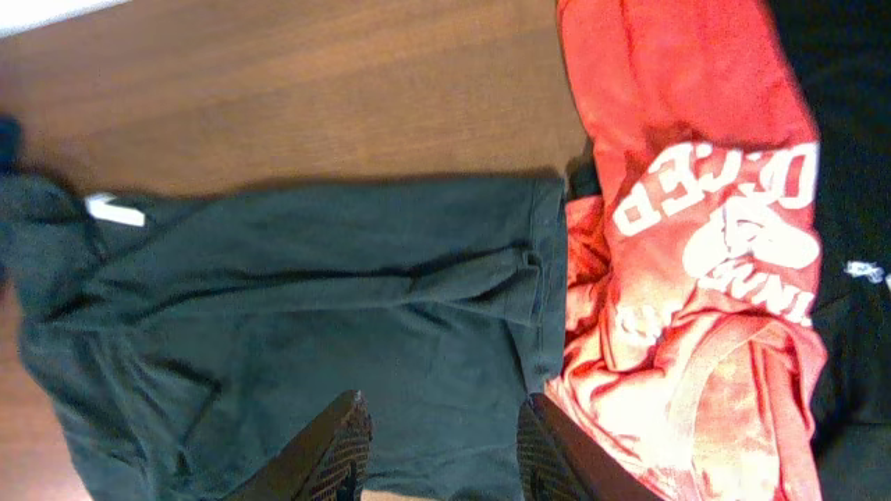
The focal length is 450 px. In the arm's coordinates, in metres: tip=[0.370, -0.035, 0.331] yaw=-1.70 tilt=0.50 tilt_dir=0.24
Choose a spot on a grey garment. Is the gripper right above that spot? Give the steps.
Grey garment: at (288, 297)
Spot straight below the gripper: (512, 299)
Error right in the image ~ -0.228 m
Error up in the image ~ -0.003 m
Image right, in the arm's axes = (cos(yaw), sin(yaw)) = (cos(-1.70), sin(-1.70)) = (-0.129, -0.992)
Image up, in the arm's axes = (-sin(yaw), cos(yaw)) = (0.992, -0.129)
Move = error right * image right + error up * image up = -0.228 * (-0.129, -0.992) + (-0.003) * (0.992, -0.129) = (0.026, 0.227) m
Goal = tip + move = (0.370, -0.035) + (0.026, 0.227) = (0.396, 0.192) m
Length of the move = sqrt(0.026**2 + 0.227**2) = 0.228 m
Lined up (within 0.02 m)? 0.228 >= 0.02, so no
